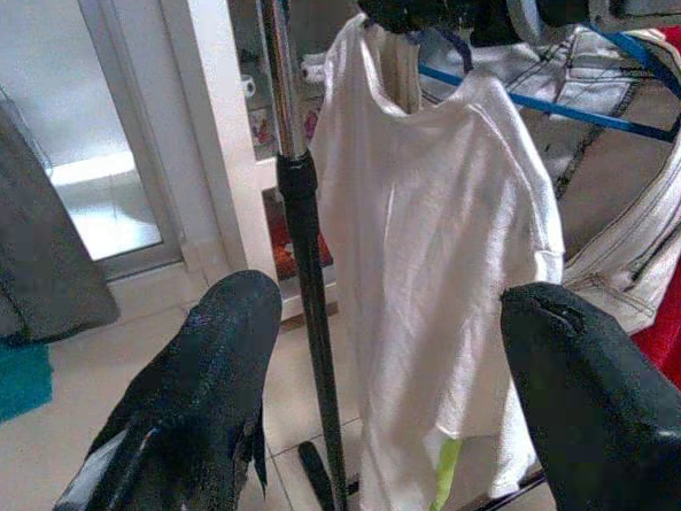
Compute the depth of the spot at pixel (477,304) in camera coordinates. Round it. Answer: 35 centimetres
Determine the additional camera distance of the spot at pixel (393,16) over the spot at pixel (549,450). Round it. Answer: 22 centimetres
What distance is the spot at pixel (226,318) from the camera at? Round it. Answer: 8 centimetres
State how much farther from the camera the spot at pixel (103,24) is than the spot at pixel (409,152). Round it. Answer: 66 centimetres
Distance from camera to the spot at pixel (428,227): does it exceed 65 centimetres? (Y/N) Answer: N
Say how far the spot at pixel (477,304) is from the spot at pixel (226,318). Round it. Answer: 30 centimetres
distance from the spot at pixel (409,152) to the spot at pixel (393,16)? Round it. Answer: 10 centimetres
